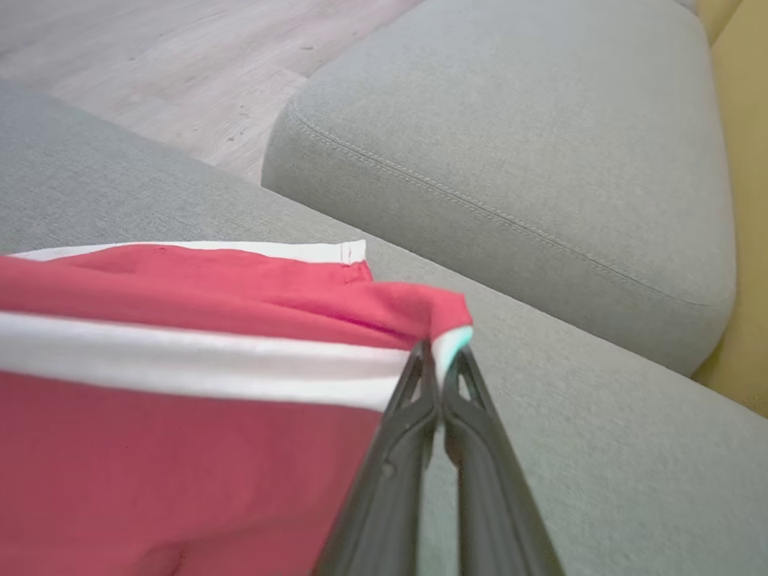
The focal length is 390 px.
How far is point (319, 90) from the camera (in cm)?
42.6
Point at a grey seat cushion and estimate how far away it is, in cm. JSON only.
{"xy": [504, 137], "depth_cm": 42.2}
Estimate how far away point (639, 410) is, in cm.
25.9
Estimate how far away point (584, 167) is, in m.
0.424
